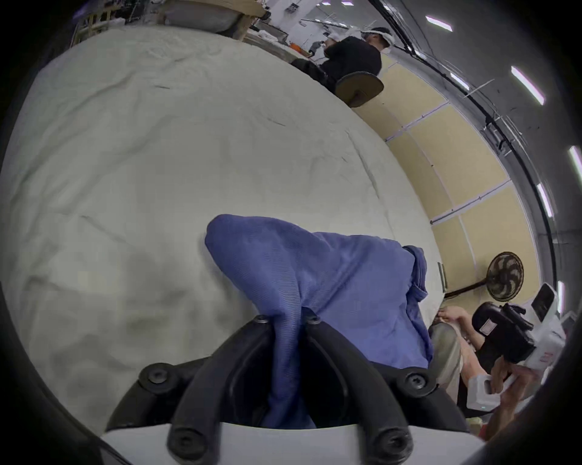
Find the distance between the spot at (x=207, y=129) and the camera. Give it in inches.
5.5
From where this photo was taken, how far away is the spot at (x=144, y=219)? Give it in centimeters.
8.4
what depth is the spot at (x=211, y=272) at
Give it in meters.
0.101
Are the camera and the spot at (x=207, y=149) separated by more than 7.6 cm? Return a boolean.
True
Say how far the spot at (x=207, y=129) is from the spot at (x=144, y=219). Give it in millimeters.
110
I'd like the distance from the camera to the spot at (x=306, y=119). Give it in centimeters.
28.8
